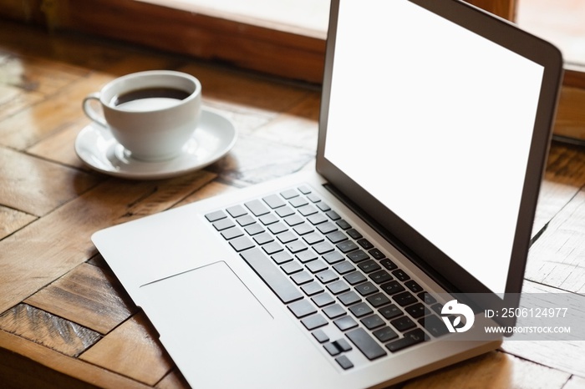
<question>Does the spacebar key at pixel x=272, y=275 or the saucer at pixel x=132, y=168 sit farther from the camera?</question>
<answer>saucer</answer>
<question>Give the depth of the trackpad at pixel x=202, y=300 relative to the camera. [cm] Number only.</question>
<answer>85.4</answer>
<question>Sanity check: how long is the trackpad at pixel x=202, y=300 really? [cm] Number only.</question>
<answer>9.5</answer>
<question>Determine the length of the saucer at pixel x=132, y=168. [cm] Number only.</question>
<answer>15.3</answer>
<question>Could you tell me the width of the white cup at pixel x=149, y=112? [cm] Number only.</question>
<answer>11.2</answer>
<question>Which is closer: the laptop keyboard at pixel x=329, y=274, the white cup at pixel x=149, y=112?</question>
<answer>laptop keyboard</answer>
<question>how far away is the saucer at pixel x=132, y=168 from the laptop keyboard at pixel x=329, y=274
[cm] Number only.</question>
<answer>27.4</answer>
